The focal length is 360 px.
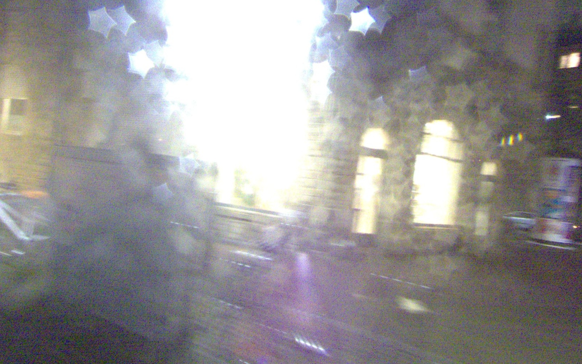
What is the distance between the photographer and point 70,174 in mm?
3506

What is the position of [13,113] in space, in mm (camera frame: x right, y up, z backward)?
(-9732, 2314, -12394)

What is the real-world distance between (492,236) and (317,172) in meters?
7.85

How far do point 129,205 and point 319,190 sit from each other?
4442 millimetres

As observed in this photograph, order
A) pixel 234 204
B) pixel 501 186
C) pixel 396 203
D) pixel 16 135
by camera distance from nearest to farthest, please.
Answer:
pixel 396 203 < pixel 234 204 < pixel 16 135 < pixel 501 186

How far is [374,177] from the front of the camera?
8.71 meters

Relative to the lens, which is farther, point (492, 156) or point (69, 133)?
point (492, 156)

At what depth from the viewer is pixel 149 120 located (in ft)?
29.7

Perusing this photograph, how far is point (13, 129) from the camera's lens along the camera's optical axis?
10490 mm

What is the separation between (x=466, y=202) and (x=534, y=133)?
4.76m

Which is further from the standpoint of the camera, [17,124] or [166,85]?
[17,124]

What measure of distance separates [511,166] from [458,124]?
3425mm

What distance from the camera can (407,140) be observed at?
8.55m

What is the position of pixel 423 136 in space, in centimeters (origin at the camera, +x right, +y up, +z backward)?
(313, 102, -878)

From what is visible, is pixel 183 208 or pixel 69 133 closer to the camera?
pixel 183 208

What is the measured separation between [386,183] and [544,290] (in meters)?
3.52

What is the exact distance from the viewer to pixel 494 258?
9.83 meters

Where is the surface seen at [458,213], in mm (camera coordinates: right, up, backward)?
(4809, -886, -10664)

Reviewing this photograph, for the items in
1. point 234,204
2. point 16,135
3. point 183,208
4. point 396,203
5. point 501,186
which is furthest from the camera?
point 501,186

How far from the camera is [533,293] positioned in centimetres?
656

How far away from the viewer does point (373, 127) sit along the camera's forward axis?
25.6ft

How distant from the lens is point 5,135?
1016cm

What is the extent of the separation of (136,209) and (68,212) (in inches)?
22.9
